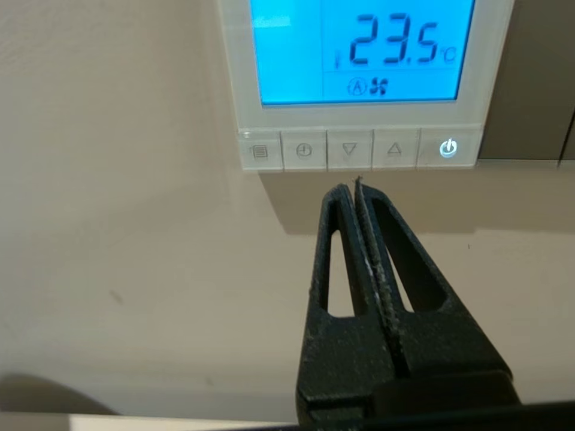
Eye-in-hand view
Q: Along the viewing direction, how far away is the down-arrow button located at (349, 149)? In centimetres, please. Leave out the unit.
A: 13.5
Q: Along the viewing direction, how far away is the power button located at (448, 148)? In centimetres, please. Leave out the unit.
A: 13.1
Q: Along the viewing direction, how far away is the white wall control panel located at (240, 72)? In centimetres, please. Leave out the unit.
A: 12.3
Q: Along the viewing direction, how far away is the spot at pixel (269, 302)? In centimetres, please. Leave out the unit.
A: 20.8
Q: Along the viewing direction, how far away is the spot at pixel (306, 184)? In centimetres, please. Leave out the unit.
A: 16.3
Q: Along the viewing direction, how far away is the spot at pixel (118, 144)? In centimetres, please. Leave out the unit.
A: 16.0
